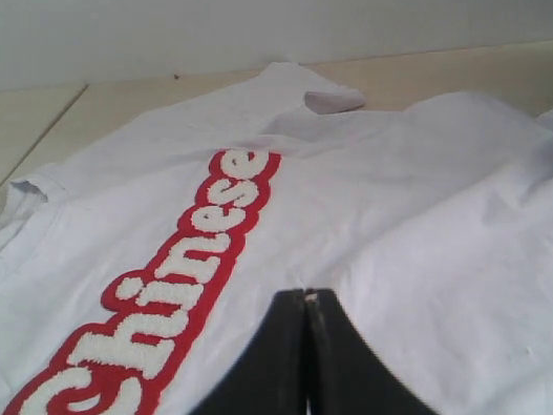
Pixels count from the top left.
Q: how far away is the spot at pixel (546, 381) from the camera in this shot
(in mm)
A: 256
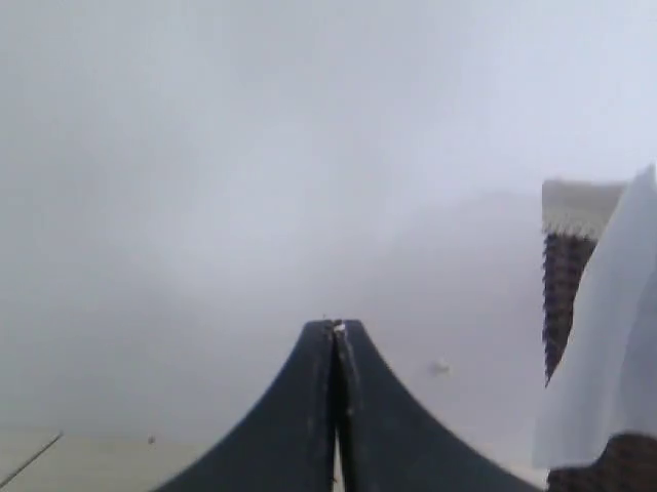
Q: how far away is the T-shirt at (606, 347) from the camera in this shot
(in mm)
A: 351
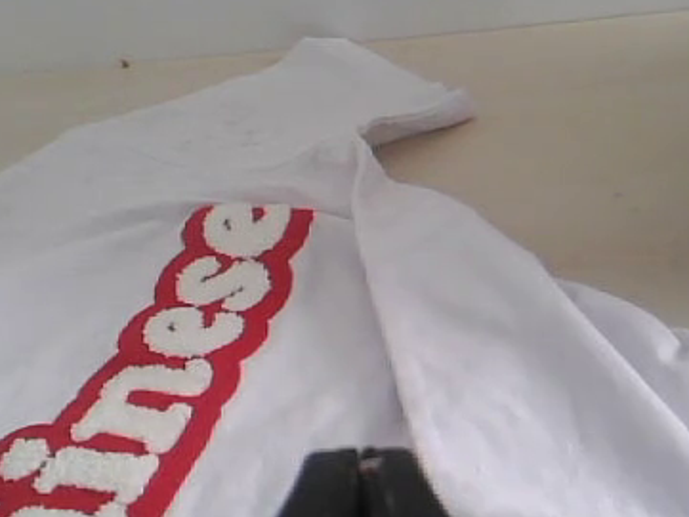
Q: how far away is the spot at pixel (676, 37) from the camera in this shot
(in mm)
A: 609
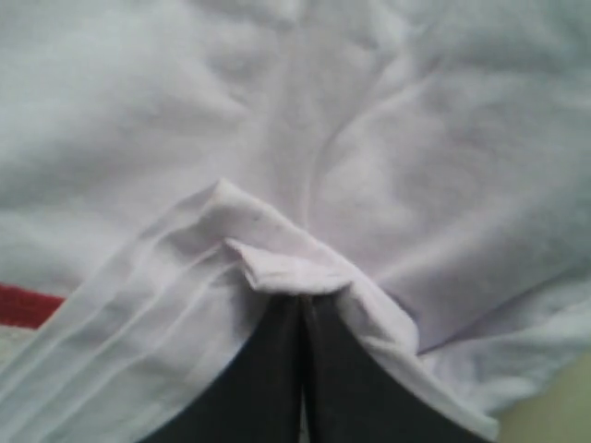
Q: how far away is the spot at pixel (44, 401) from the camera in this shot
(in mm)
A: 124
